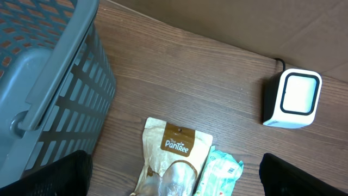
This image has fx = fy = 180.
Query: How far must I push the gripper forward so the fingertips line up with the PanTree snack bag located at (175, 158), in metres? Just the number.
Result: 0.200
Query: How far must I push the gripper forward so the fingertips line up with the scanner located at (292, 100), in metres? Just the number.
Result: 0.252
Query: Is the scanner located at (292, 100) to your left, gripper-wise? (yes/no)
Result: no
